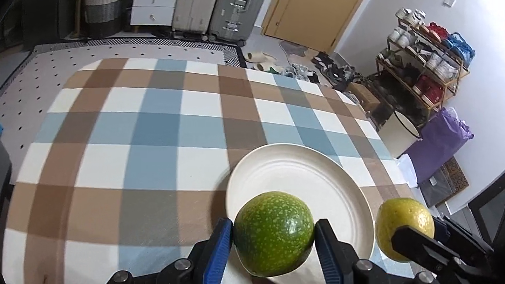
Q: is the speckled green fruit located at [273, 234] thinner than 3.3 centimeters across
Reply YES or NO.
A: NO.
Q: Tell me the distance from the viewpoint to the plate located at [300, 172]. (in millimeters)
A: 300 millimeters.
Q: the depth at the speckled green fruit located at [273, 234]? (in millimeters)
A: 103 millimeters.
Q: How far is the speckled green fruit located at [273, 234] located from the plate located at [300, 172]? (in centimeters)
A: 20.2 centimeters.
